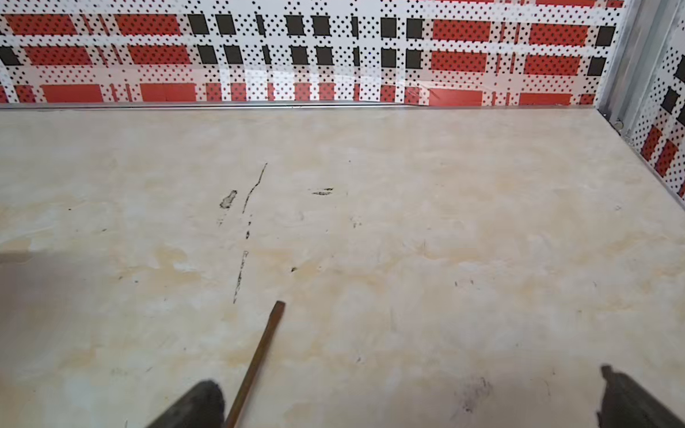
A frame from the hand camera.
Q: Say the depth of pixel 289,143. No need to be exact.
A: approximately 40 centimeters
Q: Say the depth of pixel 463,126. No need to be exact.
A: approximately 39 centimeters
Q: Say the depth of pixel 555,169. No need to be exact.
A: approximately 32 centimeters
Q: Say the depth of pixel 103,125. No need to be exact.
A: approximately 47 centimeters
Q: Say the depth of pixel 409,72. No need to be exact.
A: approximately 46 centimeters
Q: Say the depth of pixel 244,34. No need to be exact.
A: approximately 46 centimeters
